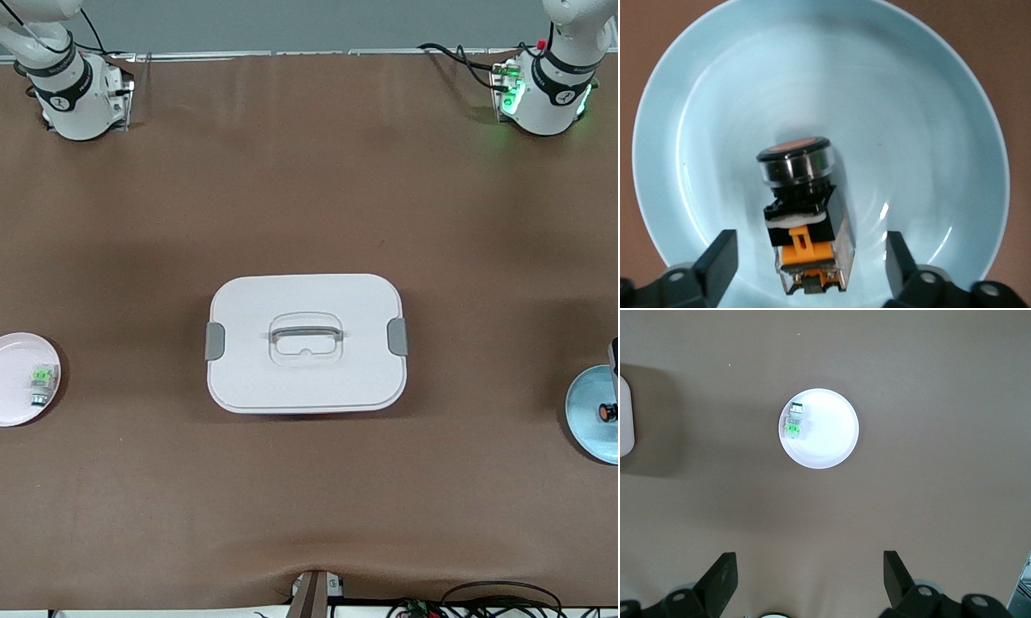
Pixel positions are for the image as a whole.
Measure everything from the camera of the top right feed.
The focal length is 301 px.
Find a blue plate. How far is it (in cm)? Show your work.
Location: (928, 104)
Edge pixels: (632, 152), (1006, 152)
Apparent size = 1006 - 632 = 374 px
Real size: about 18.2 cm
Depth = focal length * real size / apparent size = 301 * 18.2 / 374 = 14.6 cm
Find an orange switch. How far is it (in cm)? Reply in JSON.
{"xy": [803, 216], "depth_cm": 12.3}
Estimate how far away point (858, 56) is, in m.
0.14
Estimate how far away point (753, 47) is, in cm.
14.8
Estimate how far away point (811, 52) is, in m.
0.14
